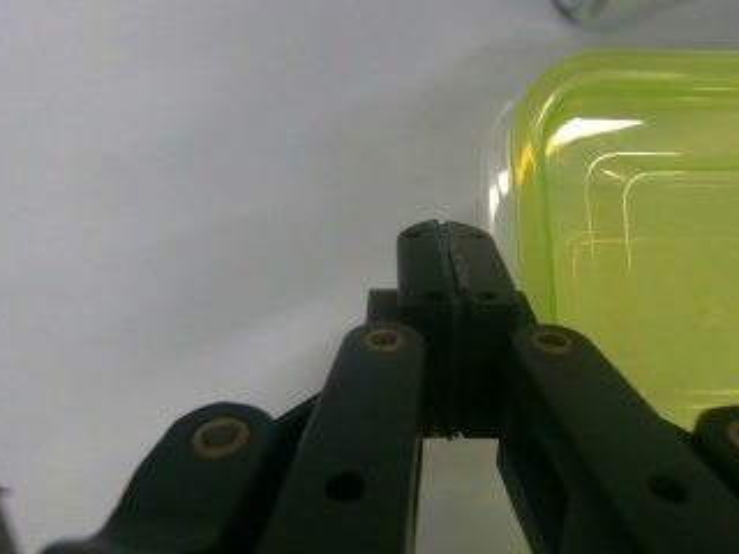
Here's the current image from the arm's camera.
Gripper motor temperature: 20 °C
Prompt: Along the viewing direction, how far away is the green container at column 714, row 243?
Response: Estimated at 143 mm.

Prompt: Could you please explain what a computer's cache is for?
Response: A cache keeps frequently used data close at hand so that it can be accessed more quickly.

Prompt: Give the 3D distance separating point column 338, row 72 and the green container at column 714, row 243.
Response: Best guess: 124 mm.

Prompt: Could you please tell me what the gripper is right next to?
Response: A plastic container

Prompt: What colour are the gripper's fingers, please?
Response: The gripper's fingers are black.

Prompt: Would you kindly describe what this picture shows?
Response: A closed robot gripper is held over a plain white surface, beside a yellow-green plastic container that is partly in view.

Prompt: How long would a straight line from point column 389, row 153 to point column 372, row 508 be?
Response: Just about 111 mm.

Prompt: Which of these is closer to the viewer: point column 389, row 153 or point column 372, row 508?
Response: Going with point column 372, row 508.

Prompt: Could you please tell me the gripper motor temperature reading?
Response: 20 °C

